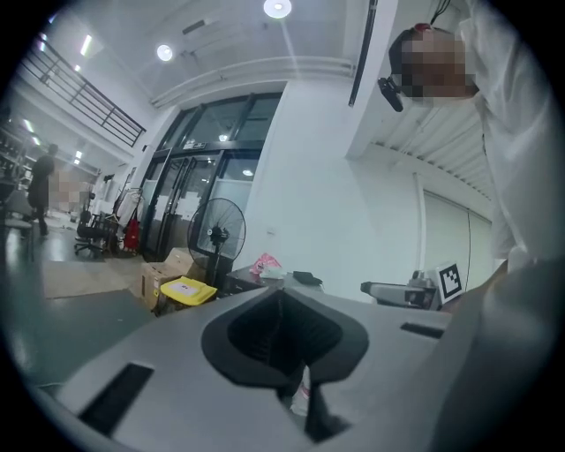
Input: Which is more close to camera, point [227, 113] or point [365, 127]?
Output: point [365, 127]
Input: Depth reading at point [327, 248] (feet)?
Output: approx. 5 feet
Input: How distant is point [233, 136] from point [299, 150] (feet)?
Output: approx. 6 feet
Input: Distance from point [345, 225] to point [327, 248] (feet)?
Output: approx. 1 foot
Input: Determine whether point [321, 274] is positioned at a distance of less than 10 feet from the camera. Return a boolean.
Output: true
Input: How far from the camera would you say point [345, 225] is (feet)?
Output: approx. 5 feet
Input: Camera distance of point [299, 150] (feet)?
Output: approx. 6 feet
Input: Find the distance between point [233, 136] and the camera. Answer in feet.
Output: approx. 8 feet
